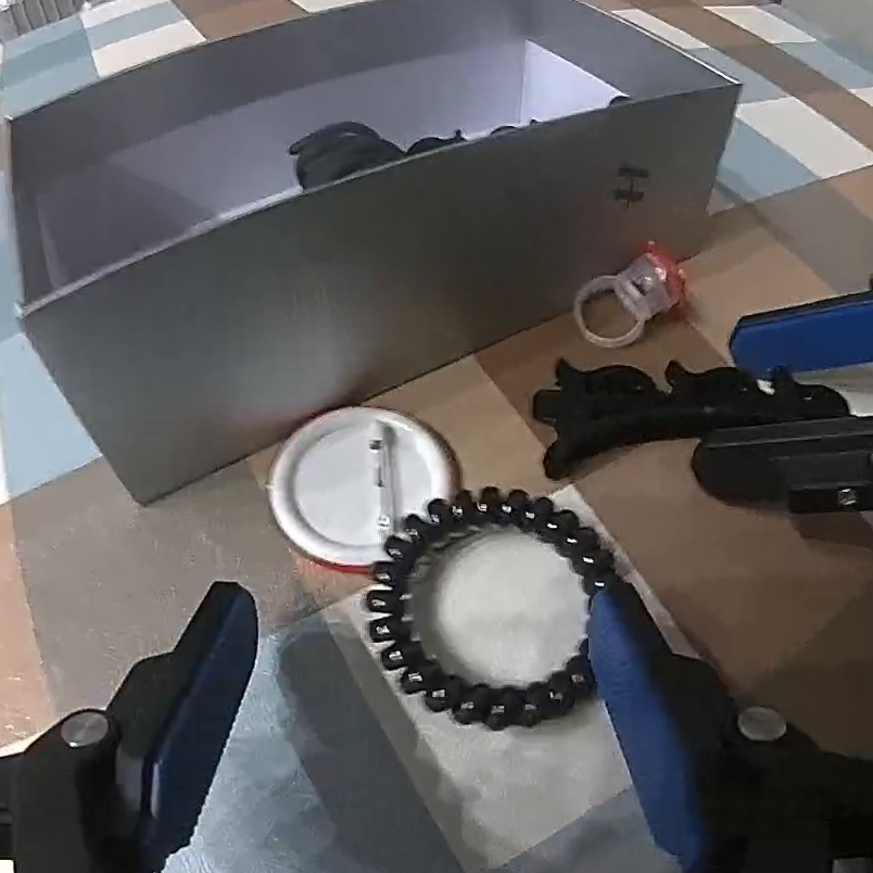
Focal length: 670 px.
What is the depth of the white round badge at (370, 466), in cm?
15.4
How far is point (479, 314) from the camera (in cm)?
16.3
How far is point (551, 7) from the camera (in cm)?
19.3
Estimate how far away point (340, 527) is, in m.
0.14
